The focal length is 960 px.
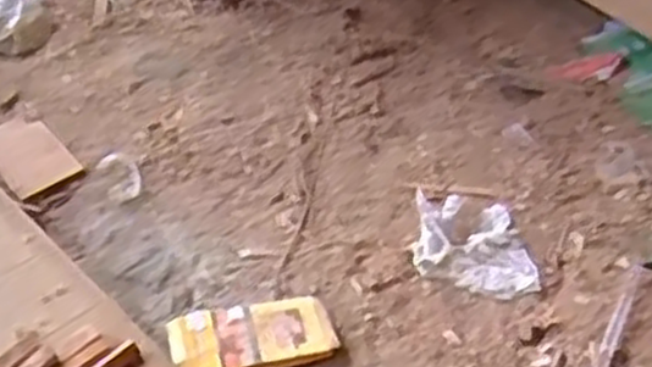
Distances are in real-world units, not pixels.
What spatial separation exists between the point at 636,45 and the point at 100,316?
60.8 centimetres

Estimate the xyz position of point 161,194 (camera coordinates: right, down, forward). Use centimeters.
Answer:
(-14.4, 1.0, 86.3)

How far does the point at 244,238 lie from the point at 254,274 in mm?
44

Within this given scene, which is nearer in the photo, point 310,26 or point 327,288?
point 327,288

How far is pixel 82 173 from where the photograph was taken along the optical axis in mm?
880

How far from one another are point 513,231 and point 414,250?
3.63 inches

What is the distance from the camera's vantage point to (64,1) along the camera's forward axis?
1034mm

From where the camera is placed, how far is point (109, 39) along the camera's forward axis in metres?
1.001

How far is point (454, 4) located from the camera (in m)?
1.035

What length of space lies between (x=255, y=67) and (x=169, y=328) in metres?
0.321

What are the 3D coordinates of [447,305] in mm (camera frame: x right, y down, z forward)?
(100, 101, 793)

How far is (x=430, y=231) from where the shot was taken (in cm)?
82.0

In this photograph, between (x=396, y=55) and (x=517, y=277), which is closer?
(x=517, y=277)

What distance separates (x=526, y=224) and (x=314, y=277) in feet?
0.652

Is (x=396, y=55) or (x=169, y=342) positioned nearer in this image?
(x=169, y=342)

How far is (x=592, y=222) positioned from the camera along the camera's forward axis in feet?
2.820

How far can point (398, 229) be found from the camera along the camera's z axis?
0.840 meters

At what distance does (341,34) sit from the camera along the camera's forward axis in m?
0.995

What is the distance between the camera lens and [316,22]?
39.60 inches

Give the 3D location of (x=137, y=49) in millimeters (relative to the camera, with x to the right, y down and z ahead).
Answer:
(-188, -134, 983)

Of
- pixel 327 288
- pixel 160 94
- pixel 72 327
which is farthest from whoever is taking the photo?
pixel 160 94

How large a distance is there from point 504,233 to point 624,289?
0.112 meters

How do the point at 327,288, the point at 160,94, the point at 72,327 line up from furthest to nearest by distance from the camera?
the point at 160,94, the point at 327,288, the point at 72,327
